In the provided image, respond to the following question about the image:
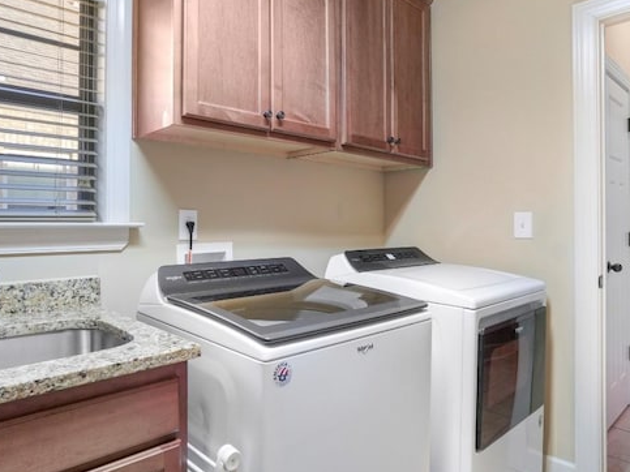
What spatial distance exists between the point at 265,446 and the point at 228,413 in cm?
13

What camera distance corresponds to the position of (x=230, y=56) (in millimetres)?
1473

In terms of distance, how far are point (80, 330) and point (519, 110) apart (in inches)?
82.8

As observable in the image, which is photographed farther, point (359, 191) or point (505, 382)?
point (359, 191)

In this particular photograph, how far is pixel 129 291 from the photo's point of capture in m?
1.57

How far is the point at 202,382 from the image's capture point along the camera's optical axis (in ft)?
3.92

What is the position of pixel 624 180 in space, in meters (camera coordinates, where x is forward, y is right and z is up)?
(2.88, 1.86, 0.34)

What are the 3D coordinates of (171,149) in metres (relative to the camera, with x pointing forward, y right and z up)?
(1.68, -0.56, 0.34)

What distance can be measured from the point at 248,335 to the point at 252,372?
0.29 feet

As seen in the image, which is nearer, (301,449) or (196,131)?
(301,449)

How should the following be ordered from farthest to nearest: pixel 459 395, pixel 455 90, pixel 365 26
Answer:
pixel 455 90 > pixel 365 26 > pixel 459 395

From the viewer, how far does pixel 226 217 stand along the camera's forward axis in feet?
6.14

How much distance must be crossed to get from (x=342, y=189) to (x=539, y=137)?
0.95 metres

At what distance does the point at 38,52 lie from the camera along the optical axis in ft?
4.59

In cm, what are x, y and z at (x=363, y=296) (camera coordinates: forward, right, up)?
(152, 16, -20)

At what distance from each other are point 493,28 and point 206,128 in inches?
64.4

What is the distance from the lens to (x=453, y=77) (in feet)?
7.91

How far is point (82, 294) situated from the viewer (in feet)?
4.68

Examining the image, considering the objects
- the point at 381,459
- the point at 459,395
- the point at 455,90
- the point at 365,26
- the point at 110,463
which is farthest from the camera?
the point at 455,90

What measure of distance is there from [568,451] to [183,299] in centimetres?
187

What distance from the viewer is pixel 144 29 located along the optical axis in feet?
4.95

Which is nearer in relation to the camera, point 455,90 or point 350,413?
point 350,413

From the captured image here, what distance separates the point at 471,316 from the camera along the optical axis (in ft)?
5.29
